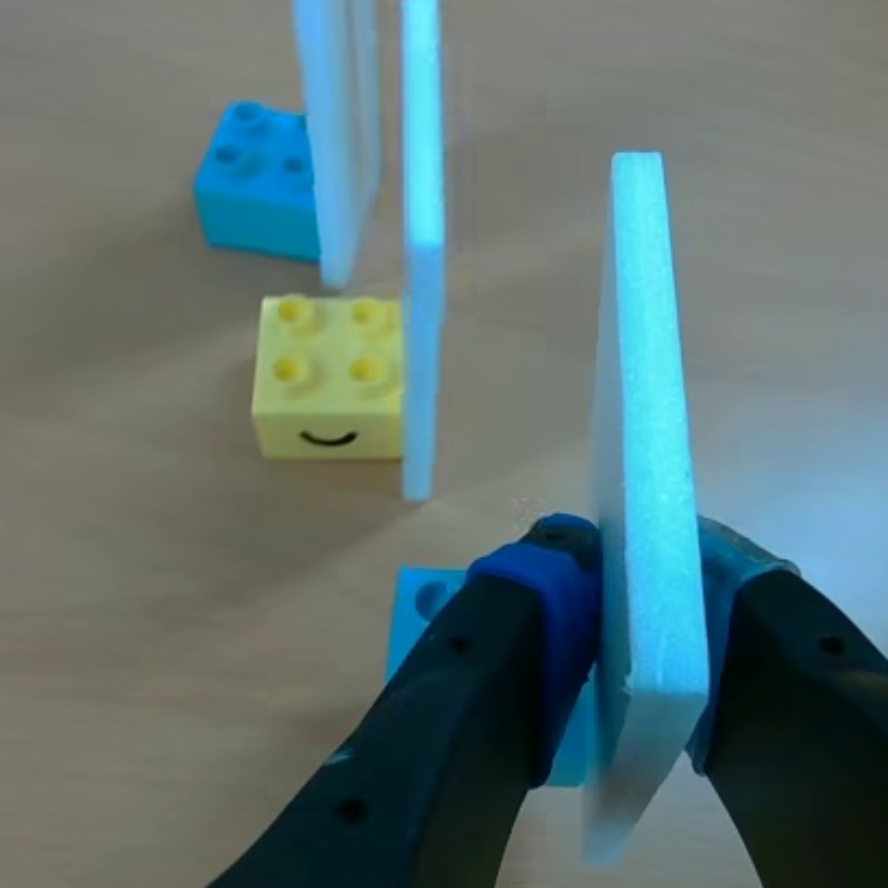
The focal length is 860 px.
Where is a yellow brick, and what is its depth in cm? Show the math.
Location: (325, 377)
Edges: (326, 297), (326, 460)
Span in the image = 460 - 297 = 163 px
Real span ≈ 3.5 cm
Depth = focal length * real span / span in the image = 860 * 3.5 / 163 = 18.5 cm
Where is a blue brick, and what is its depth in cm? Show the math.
Location: (253, 183)
Edges: (246, 103), (259, 253)
Span in the image = sqrt((259 - 246)^2 + (253 - 103)^2) = 151 px
Real span ≈ 3.7 cm
Depth = focal length * real span / span in the image = 860 * 3.7 / 151 = 21.1 cm
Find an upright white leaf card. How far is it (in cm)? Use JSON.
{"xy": [645, 412], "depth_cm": 9.5}
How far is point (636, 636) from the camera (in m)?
0.082
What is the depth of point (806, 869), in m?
0.088
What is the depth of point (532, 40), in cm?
27.5
